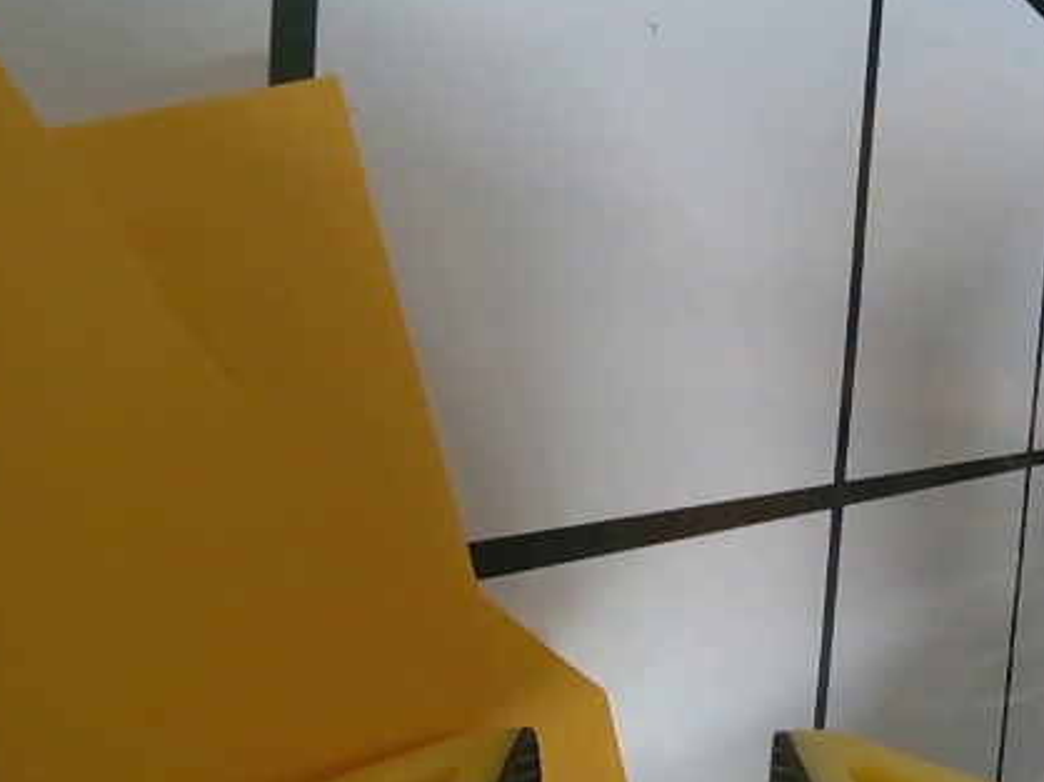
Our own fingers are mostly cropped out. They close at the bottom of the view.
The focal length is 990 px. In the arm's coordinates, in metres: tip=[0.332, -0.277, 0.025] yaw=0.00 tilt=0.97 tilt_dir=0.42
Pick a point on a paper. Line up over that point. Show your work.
Paper: pixel (173, 510)
Spot straight below the gripper: (547, 734)
Error right in the picture ≈ -0.038 m
Error up in the picture ≈ 0.030 m
Picture right, in the arm's axes = (cos(yaw), sin(yaw)) = (cos(0.00), sin(0.00)) = (1.000, 0.000)
Picture up, in the arm's axes = (-sin(yaw), cos(yaw)) = (0.000, 1.000)
Move = error right · picture right + error up · picture up = -0.038 · (1.000, 0.000) + 0.030 · (0.000, 1.000) = (-0.038, 0.030) m
New position = tip + move = (0.332, -0.277) + (-0.038, 0.030) = (0.294, -0.247) m
Distance to move = √((-0.038)² + 0.030²) = 0.048 m
Lined up before moving (within 0.02 m)? 0.048 ≥ 0.02, so no
